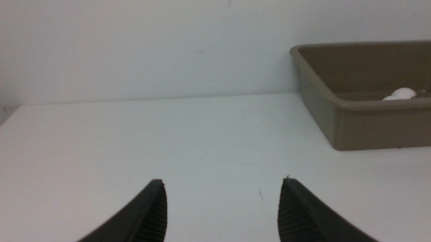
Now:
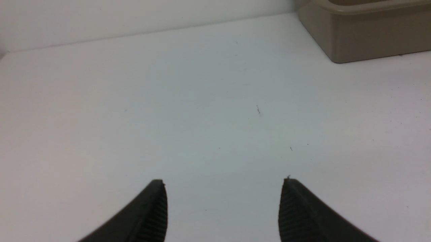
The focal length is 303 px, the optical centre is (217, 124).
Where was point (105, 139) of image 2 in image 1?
[106, 208]
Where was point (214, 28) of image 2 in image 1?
[222, 101]
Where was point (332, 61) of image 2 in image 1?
[333, 147]
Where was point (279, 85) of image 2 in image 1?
[282, 167]
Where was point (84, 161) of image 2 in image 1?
[81, 230]
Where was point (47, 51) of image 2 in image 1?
[60, 107]
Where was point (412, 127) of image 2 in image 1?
[411, 227]
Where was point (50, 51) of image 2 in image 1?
[63, 108]
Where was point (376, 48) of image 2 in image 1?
[376, 140]
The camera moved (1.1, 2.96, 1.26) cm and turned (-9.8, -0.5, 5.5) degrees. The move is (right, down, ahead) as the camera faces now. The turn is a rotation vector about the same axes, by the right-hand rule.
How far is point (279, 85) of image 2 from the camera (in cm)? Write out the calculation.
Match in image 1: (282, 167)
Lens distortion: small
Without the rotation = (282, 167) rotated by (9.8, 0.5, -5.5) degrees = (286, 108)
Disparity in y = 108 - 85 = 23 px
Pixels from centre = 108 - 124 = -16 px
Depth = (focal length × move down - pixels from centre × move ahead) / disparity = (303 × 2.96 - (-16) × 1.26) / 23 = (896.88 - (-20.16)) / 23 = 917.04 / 23 = 39.9 cm
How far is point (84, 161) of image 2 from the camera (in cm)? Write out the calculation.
Match in image 1: (81, 230)
Lens distortion: small
Without the rotation = (81, 230) rotated by (9.8, 0.5, -5.5) degrees = (98, 186)
Disparity in y = 186 - 161 = 25 px
Pixels from centre = 186 - 124 = 62 px
Depth = (focal length × move down - pixels from centre × move ahead) / disparity = (303 × 2.96 - 62 × 1.26) / 25 = (896.88 - 78.12) / 25 = 818.76 / 25 = 32.8 cm
